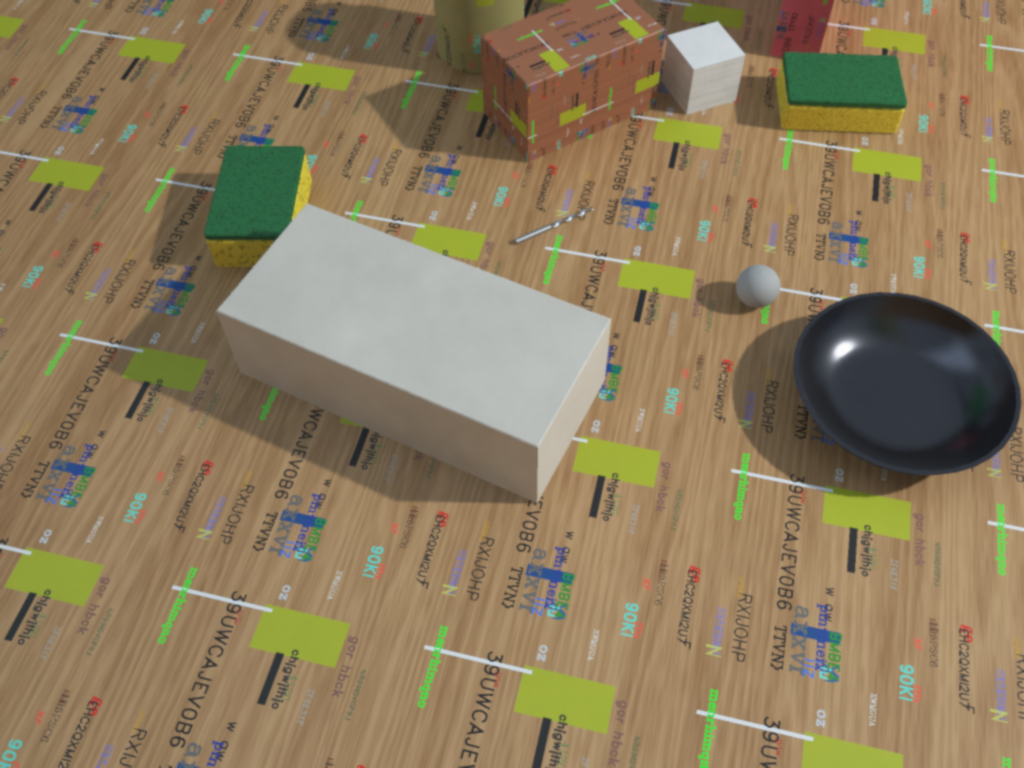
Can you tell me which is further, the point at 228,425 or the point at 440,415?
the point at 228,425

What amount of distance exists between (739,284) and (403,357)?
0.245 metres

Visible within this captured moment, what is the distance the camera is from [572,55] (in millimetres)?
759

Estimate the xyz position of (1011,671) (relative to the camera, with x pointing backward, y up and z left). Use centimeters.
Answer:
(-57.1, -16.0, -27.8)

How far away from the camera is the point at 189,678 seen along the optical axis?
57.5 cm

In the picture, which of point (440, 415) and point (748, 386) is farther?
point (748, 386)

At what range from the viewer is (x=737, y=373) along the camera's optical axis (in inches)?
27.06

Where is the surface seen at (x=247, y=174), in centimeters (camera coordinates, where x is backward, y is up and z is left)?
(-74.9, 15.3, 19.3)

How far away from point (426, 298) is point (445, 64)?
31.8 cm

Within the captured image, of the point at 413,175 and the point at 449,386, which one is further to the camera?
the point at 413,175

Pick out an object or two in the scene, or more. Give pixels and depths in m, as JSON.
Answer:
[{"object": "sponge", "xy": [255, 201], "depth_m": 0.733}, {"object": "box", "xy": [419, 348], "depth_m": 0.618}]

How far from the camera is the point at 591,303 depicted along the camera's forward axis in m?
0.723

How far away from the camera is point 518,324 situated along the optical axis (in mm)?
627

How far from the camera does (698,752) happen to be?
54.8cm

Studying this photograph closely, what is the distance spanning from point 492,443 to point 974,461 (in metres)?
0.289

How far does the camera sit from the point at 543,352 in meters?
0.615

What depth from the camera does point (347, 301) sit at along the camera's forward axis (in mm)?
639

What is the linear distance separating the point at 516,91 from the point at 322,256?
0.692 feet
